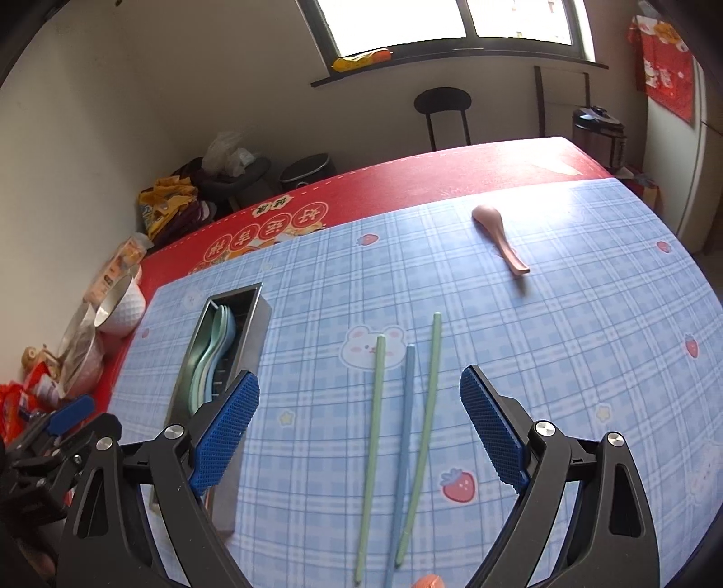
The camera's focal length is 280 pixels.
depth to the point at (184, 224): 78.8 centimeters
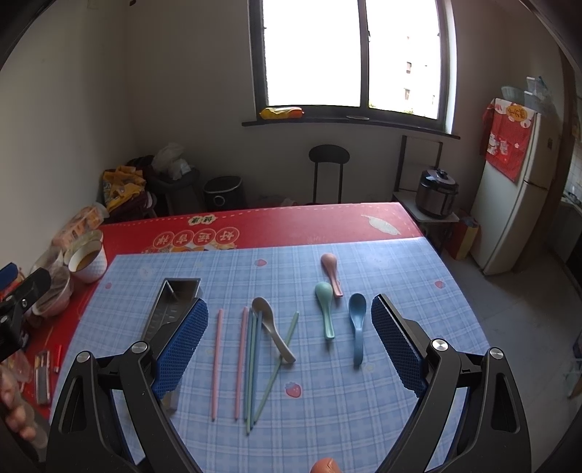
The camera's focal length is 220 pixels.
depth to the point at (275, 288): 47.7 centimeters
